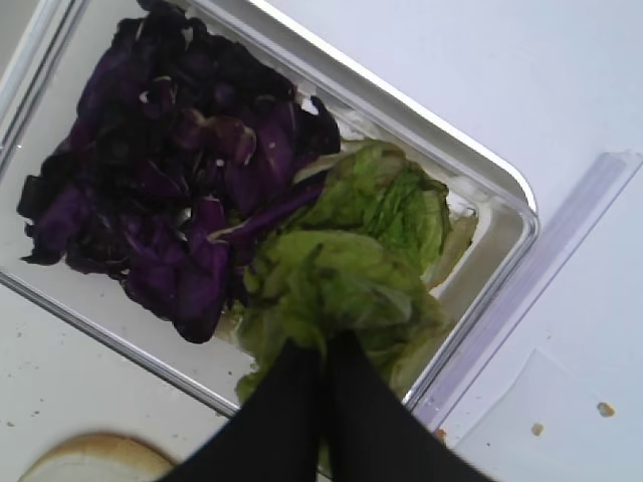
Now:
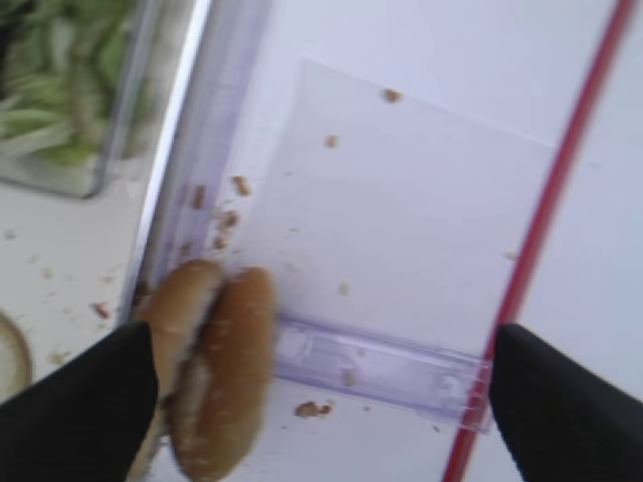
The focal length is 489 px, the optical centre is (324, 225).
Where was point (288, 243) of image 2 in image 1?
out of view
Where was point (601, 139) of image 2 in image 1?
out of view
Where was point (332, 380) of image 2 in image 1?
out of view
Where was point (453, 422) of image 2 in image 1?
out of view
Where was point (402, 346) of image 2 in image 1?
out of view
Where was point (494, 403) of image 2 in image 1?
on the gripper
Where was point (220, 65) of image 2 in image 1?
[474, 339]
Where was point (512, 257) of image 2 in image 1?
out of view
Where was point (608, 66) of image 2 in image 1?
out of view
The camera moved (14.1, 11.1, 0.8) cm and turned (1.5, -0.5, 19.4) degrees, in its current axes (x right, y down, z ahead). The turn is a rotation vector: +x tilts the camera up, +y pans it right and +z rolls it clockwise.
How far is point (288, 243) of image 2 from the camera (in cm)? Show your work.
Match in image 1: out of view, so can't triangulate
Depth by eye ≈ 24.8 cm
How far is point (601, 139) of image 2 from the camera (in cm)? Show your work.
Match in image 1: out of view, so can't triangulate
Depth by eye ≈ 24.0 cm
